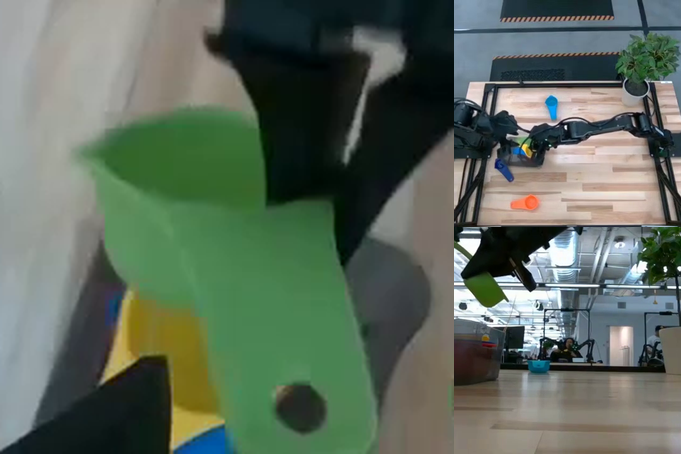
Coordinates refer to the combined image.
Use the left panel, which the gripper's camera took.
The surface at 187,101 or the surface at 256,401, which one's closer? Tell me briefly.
the surface at 256,401

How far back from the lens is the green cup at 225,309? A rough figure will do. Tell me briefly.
Estimated at 14 cm.

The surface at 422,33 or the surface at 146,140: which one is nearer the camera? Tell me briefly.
The closer one is the surface at 422,33.

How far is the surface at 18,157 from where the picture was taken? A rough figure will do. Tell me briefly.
Roughly 37 cm from the viewpoint.

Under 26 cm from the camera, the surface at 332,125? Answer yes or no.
Yes

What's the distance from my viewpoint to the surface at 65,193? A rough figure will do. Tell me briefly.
It's roughly 36 cm from the lens.

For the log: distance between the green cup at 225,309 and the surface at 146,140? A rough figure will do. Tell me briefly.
roughly 8 cm

